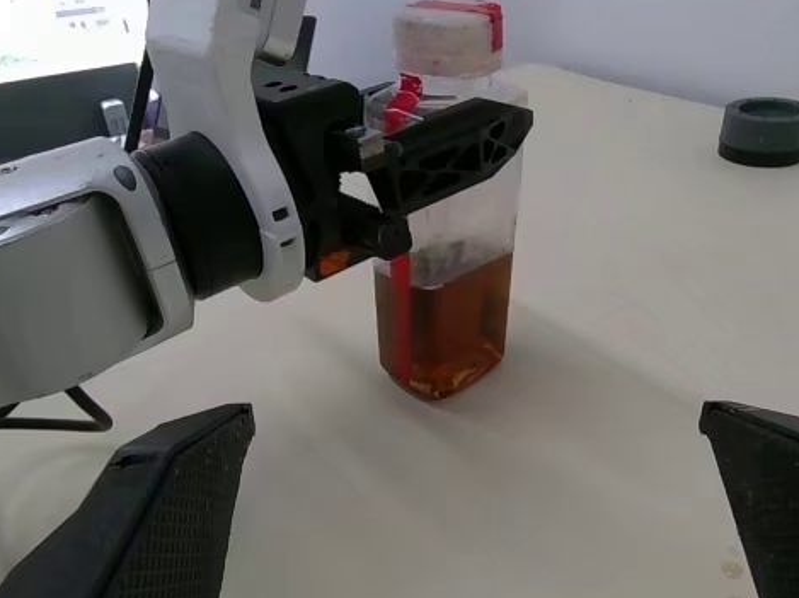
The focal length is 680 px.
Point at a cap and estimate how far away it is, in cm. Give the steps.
Location: (447, 38)
Endpoints: (394, 39), (503, 39)
Span in pixels = 503 - 394 = 109 px
Physical span ≈ 3.6 cm
Distance from the camera = focal length · physical span / span in pixels = 680 · 3.6 / 109 = 22.5 cm
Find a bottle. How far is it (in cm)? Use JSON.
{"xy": [443, 293], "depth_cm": 27.8}
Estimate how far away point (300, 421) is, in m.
0.31
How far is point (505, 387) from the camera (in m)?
0.32
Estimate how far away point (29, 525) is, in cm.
27.2
